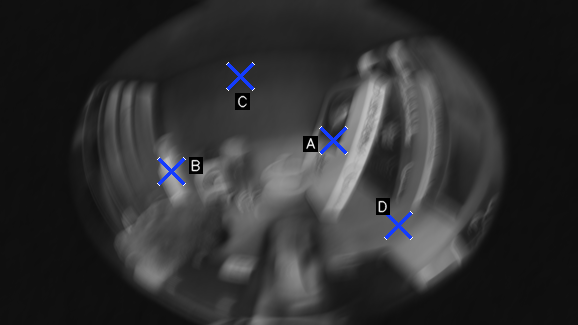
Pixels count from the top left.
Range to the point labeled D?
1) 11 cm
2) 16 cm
2) 16 cm
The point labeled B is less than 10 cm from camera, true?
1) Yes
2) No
2) No
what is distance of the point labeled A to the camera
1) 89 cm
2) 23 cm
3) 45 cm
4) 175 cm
2) 23 cm
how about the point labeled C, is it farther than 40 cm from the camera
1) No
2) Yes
1) No
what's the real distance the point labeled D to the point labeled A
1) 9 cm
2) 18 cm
2) 18 cm
